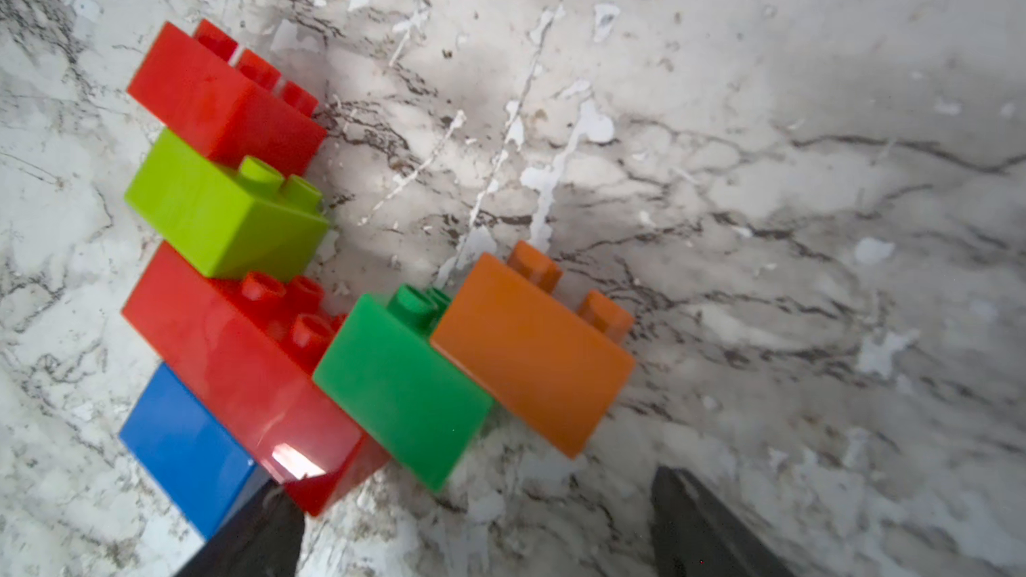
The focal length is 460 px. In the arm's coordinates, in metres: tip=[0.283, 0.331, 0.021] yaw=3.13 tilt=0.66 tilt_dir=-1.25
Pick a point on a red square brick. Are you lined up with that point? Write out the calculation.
Red square brick: at (222, 98)
Going straight down, the gripper lands at: (484, 479)
Gap right in the picture ≈ -0.053 m
Gap up in the picture ≈ 0.080 m
Picture right, in the arm's axes = (cos(yaw), sin(yaw)) = (cos(3.13), sin(3.13)) = (-1.000, 0.012)
Picture up, in the arm's axes = (-sin(yaw), cos(yaw)) = (-0.012, -1.000)
Move = gap right × picture right + gap up × picture up = -0.053 × (-1.000, 0.012) + 0.080 × (-0.012, -1.000) = (0.052, -0.081) m
Target = tip + move = (0.283, 0.331) + (0.052, -0.081) = (0.335, 0.250) m
Distance to move = √(0.052² + (-0.081)²) = 0.096 m
Lined up (within 0.02 m)? 0.096 ≥ 0.02, so no
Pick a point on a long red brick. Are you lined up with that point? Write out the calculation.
Long red brick: at (249, 360)
Going straight down, the gripper lands at: (484, 479)
Gap right in the picture ≈ -0.041 m
Gap up in the picture ≈ 0.028 m
Picture right, in the arm's axes = (cos(yaw), sin(yaw)) = (cos(3.13), sin(3.13)) = (-1.000, 0.012)
Picture up, in the arm's axes = (-sin(yaw), cos(yaw)) = (-0.012, -1.000)
Move = gap right × picture right + gap up × picture up = -0.041 × (-1.000, 0.012) + 0.028 × (-0.012, -1.000) = (0.041, -0.028) m
Target = tip + move = (0.283, 0.331) + (0.041, -0.028) = (0.324, 0.303) m
Distance to move = √(0.041² + (-0.028)²) = 0.050 m
Lined up (within 0.02 m)? 0.050 ≥ 0.02, so no
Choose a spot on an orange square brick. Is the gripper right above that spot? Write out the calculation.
Orange square brick: at (530, 352)
Going straight down, the gripper lands at: (484, 479)
Gap right in the picture ≈ 0.015 m
Gap up in the picture ≈ 0.030 m
Picture right, in the arm's axes = (cos(yaw), sin(yaw)) = (cos(3.13), sin(3.13)) = (-1.000, 0.012)
Picture up, in the arm's axes = (-sin(yaw), cos(yaw)) = (-0.012, -1.000)
Move = gap right × picture right + gap up × picture up = 0.015 × (-1.000, 0.012) + 0.030 × (-0.012, -1.000) = (-0.015, -0.030) m
Target = tip + move = (0.283, 0.331) + (-0.015, -0.030) = (0.268, 0.301) m
Distance to move = √((-0.015)² + (-0.030)²) = 0.034 m
Lined up (within 0.02 m)? 0.034 ≥ 0.02, so no
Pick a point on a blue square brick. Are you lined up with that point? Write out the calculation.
Blue square brick: at (187, 443)
Going straight down, the gripper lands at: (484, 479)
Gap right in the picture ≈ -0.056 m
Gap up in the picture ≈ 0.011 m
Picture right, in the arm's axes = (cos(yaw), sin(yaw)) = (cos(3.13), sin(3.13)) = (-1.000, 0.012)
Picture up, in the arm's axes = (-sin(yaw), cos(yaw)) = (-0.012, -1.000)
Move = gap right × picture right + gap up × picture up = -0.056 × (-1.000, 0.012) + 0.011 × (-0.012, -1.000) = (0.056, -0.012) m
Target = tip + move = (0.283, 0.331) + (0.056, -0.012) = (0.339, 0.319) m
Distance to move = √(0.056² + (-0.012)²) = 0.057 m
Lined up (within 0.02 m)? 0.057 ≥ 0.02, so no
